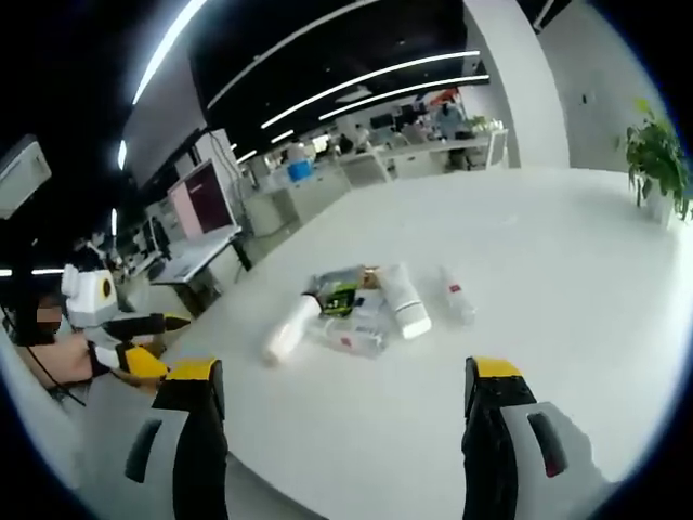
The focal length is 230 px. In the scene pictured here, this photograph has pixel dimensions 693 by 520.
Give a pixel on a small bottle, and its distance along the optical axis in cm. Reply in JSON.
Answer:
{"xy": [454, 295], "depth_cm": 28.1}

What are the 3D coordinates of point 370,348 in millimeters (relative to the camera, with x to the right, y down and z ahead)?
(36, 111, 275)

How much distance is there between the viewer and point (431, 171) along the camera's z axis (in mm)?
2157

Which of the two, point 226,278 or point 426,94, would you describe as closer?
point 226,278

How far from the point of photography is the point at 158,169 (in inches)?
20.98

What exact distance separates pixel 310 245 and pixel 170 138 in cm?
56.1

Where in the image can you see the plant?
(655, 161)

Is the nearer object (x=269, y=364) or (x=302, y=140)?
(x=269, y=364)

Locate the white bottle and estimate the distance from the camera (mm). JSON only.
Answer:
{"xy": [287, 328], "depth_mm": 329}

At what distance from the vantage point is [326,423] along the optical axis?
211 millimetres

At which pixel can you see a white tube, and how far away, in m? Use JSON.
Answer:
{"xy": [403, 298], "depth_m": 0.314}

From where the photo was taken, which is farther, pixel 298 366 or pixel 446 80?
pixel 446 80

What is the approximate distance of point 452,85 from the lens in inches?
148.76

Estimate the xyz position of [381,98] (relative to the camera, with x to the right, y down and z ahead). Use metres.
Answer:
(0.944, -3.942, 4.483)

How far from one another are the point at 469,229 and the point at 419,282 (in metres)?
0.212

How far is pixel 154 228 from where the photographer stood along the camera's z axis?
109.1 centimetres

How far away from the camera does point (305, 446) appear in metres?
0.188

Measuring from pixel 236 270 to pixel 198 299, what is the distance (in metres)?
0.518

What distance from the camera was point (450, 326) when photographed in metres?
0.271

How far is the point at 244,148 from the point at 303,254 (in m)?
5.356

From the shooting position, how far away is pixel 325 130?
16.678 feet
